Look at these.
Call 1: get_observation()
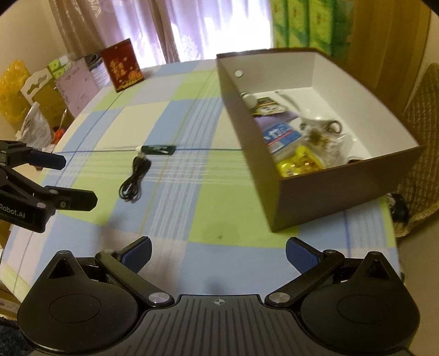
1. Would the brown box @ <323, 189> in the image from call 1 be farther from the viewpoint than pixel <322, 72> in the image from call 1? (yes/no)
No.
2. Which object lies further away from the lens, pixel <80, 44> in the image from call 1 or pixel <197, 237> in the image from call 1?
Pixel <80, 44> in the image from call 1.
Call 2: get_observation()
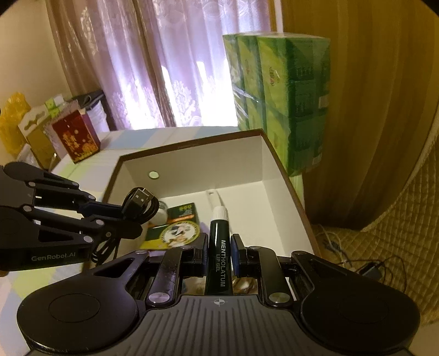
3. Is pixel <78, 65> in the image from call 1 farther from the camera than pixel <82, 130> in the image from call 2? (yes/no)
Yes.
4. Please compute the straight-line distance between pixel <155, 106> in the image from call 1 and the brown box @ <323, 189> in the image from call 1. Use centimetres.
45.2 cm.
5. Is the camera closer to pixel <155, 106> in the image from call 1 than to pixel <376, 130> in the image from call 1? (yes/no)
No.
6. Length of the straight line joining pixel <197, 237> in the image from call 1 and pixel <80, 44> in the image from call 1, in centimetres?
207.7 cm.
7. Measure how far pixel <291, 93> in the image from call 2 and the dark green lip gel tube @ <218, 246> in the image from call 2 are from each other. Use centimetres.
25.8 cm.
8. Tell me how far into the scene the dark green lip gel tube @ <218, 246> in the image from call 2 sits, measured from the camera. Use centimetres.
12.2 cm.
